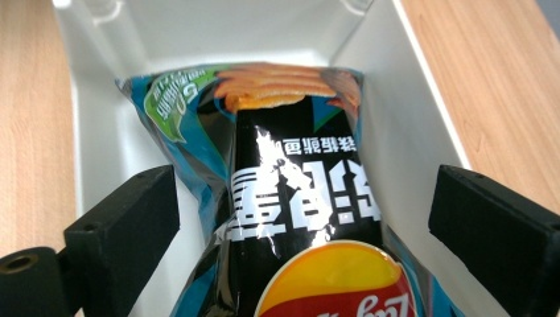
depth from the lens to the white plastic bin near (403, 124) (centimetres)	19
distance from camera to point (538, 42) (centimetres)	32
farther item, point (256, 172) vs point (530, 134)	point (530, 134)
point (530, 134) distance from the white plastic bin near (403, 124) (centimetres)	19
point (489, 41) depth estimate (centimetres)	31
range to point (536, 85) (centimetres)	30
